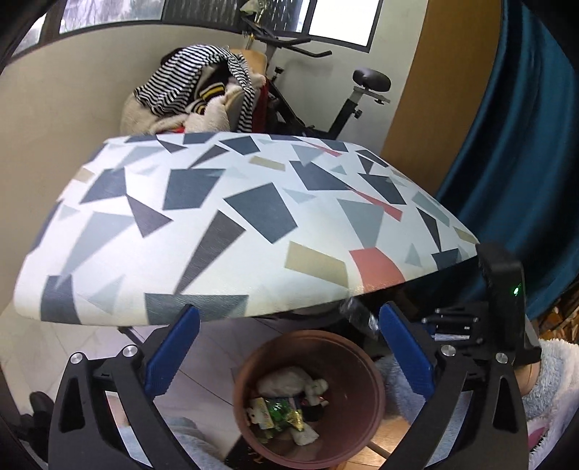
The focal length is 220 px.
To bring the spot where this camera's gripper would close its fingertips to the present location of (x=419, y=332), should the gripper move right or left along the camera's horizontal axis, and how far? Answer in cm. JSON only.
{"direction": "right", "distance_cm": 5.8}

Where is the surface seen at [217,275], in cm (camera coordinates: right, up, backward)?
(-8.2, -4.1, -24.8)

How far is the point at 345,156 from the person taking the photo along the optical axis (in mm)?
636

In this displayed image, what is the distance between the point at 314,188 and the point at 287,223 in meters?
0.140

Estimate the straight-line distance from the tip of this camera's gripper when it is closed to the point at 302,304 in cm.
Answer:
13.1

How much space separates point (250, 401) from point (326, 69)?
166.1cm

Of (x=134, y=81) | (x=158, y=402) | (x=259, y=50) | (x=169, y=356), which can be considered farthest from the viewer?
(x=259, y=50)

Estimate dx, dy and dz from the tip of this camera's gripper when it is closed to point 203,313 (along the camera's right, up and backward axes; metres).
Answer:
(-0.090, -0.043, -0.085)

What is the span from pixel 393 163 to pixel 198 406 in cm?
108.8

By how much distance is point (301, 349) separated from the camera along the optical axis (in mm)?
412

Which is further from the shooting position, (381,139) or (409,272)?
(381,139)

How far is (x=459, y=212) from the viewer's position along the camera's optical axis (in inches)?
25.69

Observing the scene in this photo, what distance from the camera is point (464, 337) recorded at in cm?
12.8

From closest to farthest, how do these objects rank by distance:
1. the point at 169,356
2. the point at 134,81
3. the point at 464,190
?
the point at 169,356, the point at 464,190, the point at 134,81

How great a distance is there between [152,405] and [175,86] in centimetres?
104.4

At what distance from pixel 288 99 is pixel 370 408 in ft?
5.467

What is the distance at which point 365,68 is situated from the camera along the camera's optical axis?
33.96 inches

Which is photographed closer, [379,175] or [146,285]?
[146,285]

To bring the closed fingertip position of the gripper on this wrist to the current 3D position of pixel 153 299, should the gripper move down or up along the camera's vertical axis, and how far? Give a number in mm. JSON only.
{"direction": "down", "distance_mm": 30}

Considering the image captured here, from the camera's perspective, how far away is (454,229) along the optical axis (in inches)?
17.83

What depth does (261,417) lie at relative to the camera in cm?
36.6

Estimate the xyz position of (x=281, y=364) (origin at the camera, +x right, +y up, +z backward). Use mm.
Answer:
(-14, -280, -447)

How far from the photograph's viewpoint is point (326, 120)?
131.1 centimetres

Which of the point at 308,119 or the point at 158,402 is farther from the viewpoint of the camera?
the point at 308,119

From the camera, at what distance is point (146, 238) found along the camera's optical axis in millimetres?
262

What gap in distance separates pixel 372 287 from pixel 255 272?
6.38 inches

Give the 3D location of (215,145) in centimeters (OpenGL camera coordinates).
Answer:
(-18.9, 24.7, -52.6)
